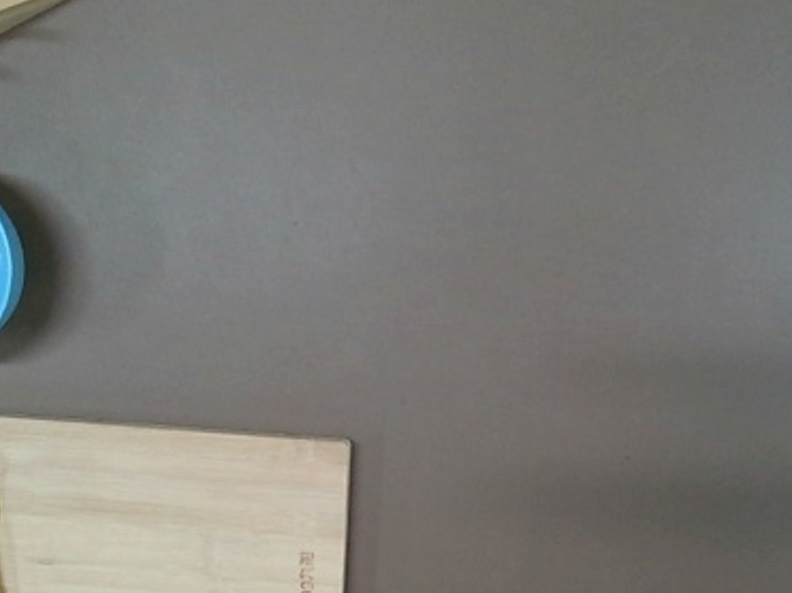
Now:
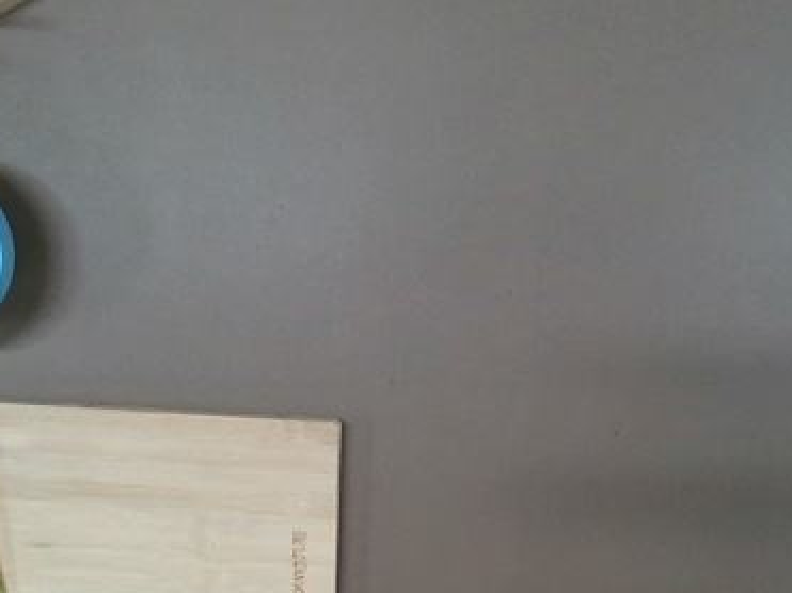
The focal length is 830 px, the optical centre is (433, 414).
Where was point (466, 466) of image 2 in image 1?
[476, 488]
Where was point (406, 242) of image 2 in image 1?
[420, 261]
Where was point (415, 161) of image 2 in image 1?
[430, 180]
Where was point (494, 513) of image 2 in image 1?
[503, 535]
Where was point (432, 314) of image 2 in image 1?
[444, 335]
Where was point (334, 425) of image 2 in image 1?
[344, 445]
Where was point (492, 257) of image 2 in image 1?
[506, 278]
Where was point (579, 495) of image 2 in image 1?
[590, 519]
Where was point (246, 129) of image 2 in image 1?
[260, 145]
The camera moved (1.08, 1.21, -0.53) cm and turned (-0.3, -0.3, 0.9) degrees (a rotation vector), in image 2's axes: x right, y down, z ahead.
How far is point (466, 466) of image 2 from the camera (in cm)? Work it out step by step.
Match in image 1: (476, 488)
Lens distortion: small
Without the rotation = (476, 488) rotated by (0.3, 0.3, -0.9) degrees = (481, 483)
Shift in y = 483 - 466 = 17 px
Pixels from centre = 483 - 414 = 69 px
Depth = (focal length · move down - pixels from centre · move ahead) / shift = (830 · 1.21 - 69 · (-0.53)) / 17 = (1004.3 - (-36.57)) / 17 = 1040.87 / 17 = 61.2 cm
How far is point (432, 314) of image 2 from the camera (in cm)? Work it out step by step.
Match in image 1: (444, 335)
Lens distortion: small
Without the rotation = (444, 335) rotated by (0.3, 0.3, -0.9) degrees = (447, 330)
Shift in y = 330 - 314 = 16 px
Pixels from centre = 330 - 414 = -84 px
Depth = (focal length · move down - pixels from centre · move ahead) / shift = (830 · 1.21 - (-84) · (-0.53)) / 16 = (1004.3 - 44.52) / 16 = 959.78 / 16 = 60.0 cm
